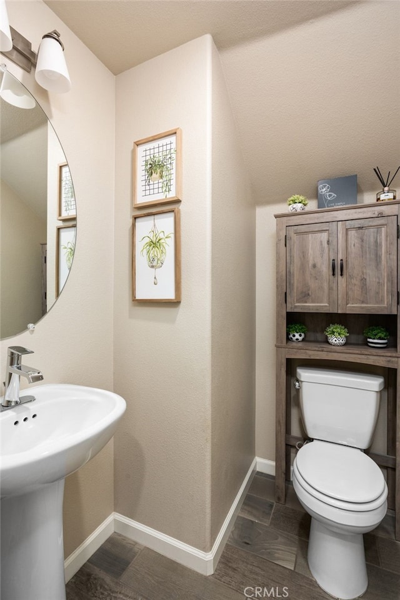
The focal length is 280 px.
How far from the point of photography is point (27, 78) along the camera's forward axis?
3.59 ft

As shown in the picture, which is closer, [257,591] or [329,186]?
[257,591]

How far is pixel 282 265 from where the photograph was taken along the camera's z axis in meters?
1.75

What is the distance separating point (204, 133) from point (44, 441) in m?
1.39

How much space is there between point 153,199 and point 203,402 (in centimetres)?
99

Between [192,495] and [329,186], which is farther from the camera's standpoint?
[329,186]

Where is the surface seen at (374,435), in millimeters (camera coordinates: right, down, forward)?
(1059, 827, 1713)

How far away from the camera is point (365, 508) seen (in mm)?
1150

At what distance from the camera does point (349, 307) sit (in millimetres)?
1604

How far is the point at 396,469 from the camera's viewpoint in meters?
1.54

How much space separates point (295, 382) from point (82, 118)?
1.92 m

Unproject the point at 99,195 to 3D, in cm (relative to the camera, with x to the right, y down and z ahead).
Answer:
(-51, -53, 142)

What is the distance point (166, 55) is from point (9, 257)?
1212 millimetres

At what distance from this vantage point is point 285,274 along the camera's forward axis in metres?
1.75

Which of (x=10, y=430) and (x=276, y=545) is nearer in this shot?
(x=10, y=430)

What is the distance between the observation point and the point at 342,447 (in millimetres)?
1554

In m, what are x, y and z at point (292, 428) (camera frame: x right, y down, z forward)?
(0.66, 0.91, 2.00)

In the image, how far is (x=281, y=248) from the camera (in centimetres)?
175

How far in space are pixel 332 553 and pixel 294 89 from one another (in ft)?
7.36

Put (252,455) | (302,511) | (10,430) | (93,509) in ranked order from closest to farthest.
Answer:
1. (10,430)
2. (93,509)
3. (302,511)
4. (252,455)

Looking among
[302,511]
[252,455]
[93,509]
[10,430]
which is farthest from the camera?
[252,455]

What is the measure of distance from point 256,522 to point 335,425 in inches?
28.1

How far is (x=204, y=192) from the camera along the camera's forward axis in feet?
4.16
